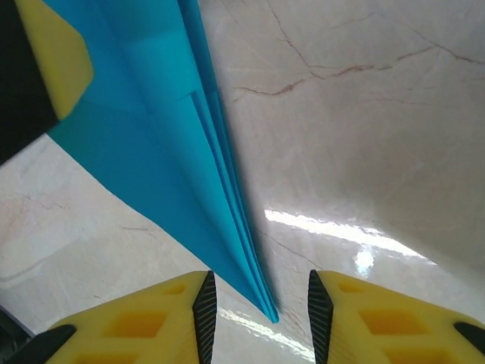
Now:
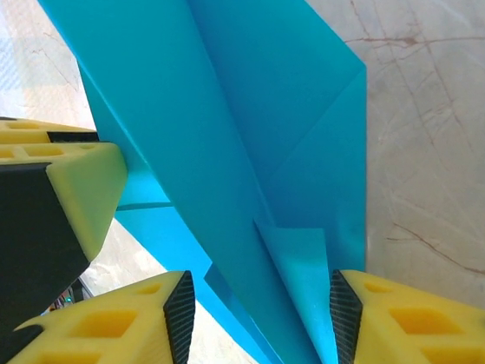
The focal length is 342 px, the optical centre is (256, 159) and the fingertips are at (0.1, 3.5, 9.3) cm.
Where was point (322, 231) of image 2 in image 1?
[191, 99]
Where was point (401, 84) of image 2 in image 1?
out of view
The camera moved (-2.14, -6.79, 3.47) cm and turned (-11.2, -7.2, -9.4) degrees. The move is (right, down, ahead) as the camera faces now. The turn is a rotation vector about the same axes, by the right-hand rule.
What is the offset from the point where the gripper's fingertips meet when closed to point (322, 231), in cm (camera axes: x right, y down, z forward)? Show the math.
In image 1: (191, 99)
Lens distortion: small
Corrected for the turn = (191, 99) rotated by (11.2, 7.2, 9.4) degrees = (249, 21)
Disparity in y = 21 - 231 = -210 px
Pixels from centre = 21 - 159 = -138 px
Depth = (focal length * move down - pixels from centre * move ahead) / disparity = (342 * (-6.79) - (-138) * 3.47) / (-210) = (-2322.18 - (-478.86)) / (-210) = -1843.32 / (-210) = 8.8 cm
Right of the camera = (x - centre x) * depth / focal length = (322 - 256) * 8.8 / 342 = 1.7 cm
Down from the camera = (y - centre y) * depth / focal length = (231 - 159) * 8.8 / 342 = 1.9 cm
Offset = (right, down, depth) - fingertips = (1.7, 1.9, 8.8) - (0.1, 3.5, 9.3) = (1.6, -1.6, -0.5) cm
Would closing now pinch that exact spot? maybe
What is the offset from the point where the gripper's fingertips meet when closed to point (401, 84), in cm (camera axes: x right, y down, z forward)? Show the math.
In image 1: out of view, so can't triangulate
Estimated depth: about 7.7 cm
Right of the camera = (x - centre x) * depth / focal length = (401 - 256) * 7.7 / 342 = 3.3 cm
Down from the camera = (y - centre y) * depth / focal length = (84 - 159) * 7.7 / 342 = -1.7 cm
Offset = (right, down, depth) - fingertips = (3.3, -1.7, 7.7) - (0.1, 3.5, 9.3) = (3.2, -5.2, -1.6) cm
Would closing now pinch that exact spot? no
